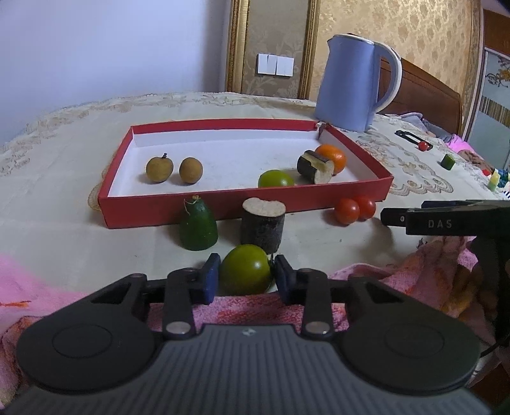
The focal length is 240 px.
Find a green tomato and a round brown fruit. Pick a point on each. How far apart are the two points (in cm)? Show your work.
Green tomato: at (273, 177), depth ≈ 21.7 cm
Round brown fruit: at (190, 170), depth ≈ 23.4 cm
Offset across the image ≈ 8.2 cm
Depth offset = 23.4 − 21.7 = 1.7 cm
Distance = √(offset across the image² + depth offset²) = √(8.2² + 1.7²) = 8.4 cm
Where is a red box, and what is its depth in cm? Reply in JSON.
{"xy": [234, 150], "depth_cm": 32.5}
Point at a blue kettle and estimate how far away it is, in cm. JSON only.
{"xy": [347, 102], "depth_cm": 47.2}
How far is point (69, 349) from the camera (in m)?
0.04
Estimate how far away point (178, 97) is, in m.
0.59
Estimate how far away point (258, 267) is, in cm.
13.5
